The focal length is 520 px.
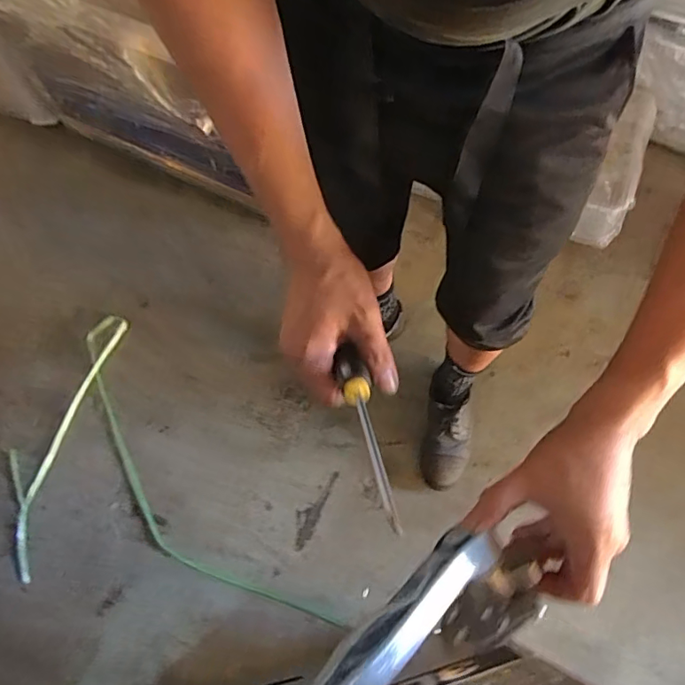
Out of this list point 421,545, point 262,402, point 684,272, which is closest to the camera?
point 684,272

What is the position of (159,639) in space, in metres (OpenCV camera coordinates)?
(-0.372, 0.612, 1.064)

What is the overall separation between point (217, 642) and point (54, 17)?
1280mm

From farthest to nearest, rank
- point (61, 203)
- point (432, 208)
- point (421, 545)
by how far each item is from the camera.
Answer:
point (61, 203) > point (432, 208) > point (421, 545)

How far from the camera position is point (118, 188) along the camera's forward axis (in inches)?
62.36

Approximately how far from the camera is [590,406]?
361 millimetres

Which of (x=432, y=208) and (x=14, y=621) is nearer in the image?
(x=14, y=621)

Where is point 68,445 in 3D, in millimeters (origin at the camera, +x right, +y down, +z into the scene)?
(-619, 241, 1234)

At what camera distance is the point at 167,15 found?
1.164ft

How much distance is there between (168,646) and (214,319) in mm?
752

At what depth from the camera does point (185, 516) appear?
3.797 ft

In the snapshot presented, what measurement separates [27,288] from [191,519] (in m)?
0.735

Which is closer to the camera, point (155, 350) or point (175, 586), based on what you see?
point (175, 586)

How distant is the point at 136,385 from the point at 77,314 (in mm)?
286

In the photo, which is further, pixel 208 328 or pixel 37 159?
pixel 37 159

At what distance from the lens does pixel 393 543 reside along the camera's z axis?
41.80 inches

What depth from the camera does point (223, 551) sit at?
1.118 metres

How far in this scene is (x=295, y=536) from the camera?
112.3 cm

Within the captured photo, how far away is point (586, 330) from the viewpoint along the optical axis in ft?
4.038

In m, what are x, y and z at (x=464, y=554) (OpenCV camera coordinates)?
(0.087, 0.151, 0.352)

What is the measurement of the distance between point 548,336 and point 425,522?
1.824 ft

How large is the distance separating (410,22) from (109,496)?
113.2 cm

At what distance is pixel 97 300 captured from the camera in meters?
1.425
